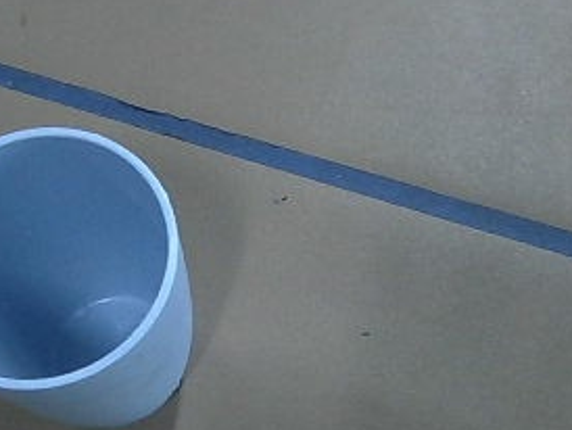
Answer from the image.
Query: Using depth, how far is the spot at pixel (305,159) from the spot at pixel (69,239)? [cm] A rough figure will do.
Result: Somewhere around 11 cm.
Query: is the spot at pixel (220,197) closer than 50 cm to the camera
Reply YES or NO.
Result: YES
Query: Estimate the distance between the camera and the spot at pixel (305,159). [cm] A rough figure will do.
Result: I'd say 39 cm.
Query: If I'm looking through this camera, how far away is the spot at pixel (341,149)? [cm] A rough figure will do.
Result: Around 40 cm.
Query: How far apart are the spot at pixel (211,393) and the spot at pixel (220,197) in real space, point to point? [cm] A rough figure will do.
Result: It's about 8 cm.
